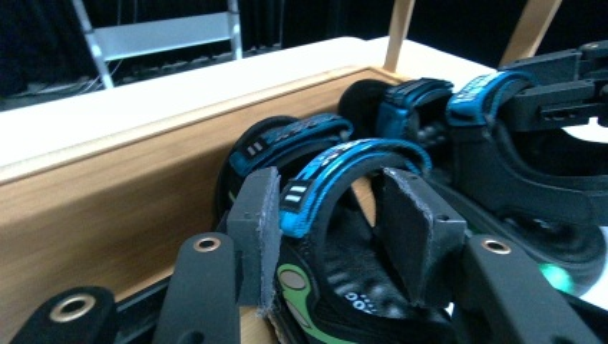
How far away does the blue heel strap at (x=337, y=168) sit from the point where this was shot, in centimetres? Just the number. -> 10.7
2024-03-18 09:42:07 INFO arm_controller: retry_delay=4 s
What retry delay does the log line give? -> 4 s
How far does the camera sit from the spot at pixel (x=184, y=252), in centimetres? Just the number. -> 6.6
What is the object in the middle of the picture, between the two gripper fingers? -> It is a black shoe, like a sandal or clog, with a blue strap.
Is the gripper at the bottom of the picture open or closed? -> It is open, with a gap between its two fingers.
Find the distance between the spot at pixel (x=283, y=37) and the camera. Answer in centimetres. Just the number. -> 187.4
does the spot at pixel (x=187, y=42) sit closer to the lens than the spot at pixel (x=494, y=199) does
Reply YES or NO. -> NO
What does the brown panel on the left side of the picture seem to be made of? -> Wood
